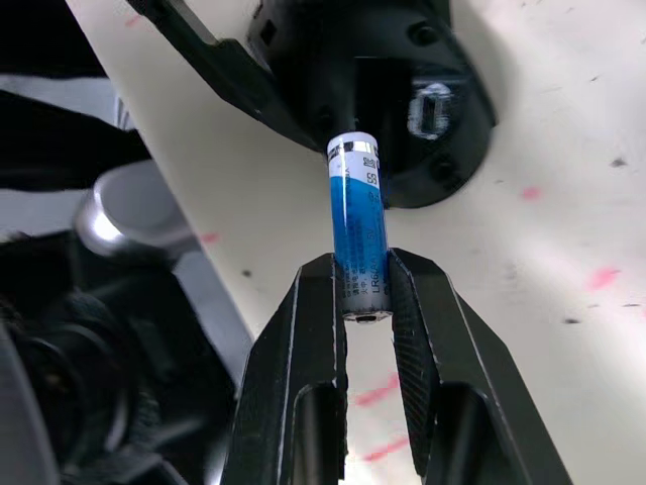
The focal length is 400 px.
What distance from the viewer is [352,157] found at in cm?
10.5

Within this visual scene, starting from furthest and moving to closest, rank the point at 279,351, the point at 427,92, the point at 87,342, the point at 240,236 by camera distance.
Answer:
1. the point at 87,342
2. the point at 240,236
3. the point at 427,92
4. the point at 279,351

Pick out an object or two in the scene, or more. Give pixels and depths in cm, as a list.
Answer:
- battery (357, 222): 9.7 cm

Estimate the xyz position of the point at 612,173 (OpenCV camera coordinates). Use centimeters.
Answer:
(9.6, -2.1, 12.5)

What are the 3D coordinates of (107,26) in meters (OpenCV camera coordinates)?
(-0.112, -0.112, 0.205)

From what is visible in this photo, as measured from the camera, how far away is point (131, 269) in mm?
336

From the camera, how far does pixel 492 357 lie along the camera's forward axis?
63 millimetres

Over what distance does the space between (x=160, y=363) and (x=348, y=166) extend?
223 mm

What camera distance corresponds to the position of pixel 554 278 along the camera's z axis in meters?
0.130

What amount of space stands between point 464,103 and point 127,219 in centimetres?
29.9

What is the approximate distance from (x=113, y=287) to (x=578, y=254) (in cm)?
28.7

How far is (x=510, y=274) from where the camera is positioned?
13.5 centimetres

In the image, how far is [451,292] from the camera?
0.074 m

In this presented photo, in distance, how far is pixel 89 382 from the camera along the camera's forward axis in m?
0.227

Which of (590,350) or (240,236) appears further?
(240,236)

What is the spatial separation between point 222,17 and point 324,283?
0.501ft

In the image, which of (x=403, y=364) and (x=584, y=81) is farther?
(x=584, y=81)

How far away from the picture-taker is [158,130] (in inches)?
7.52
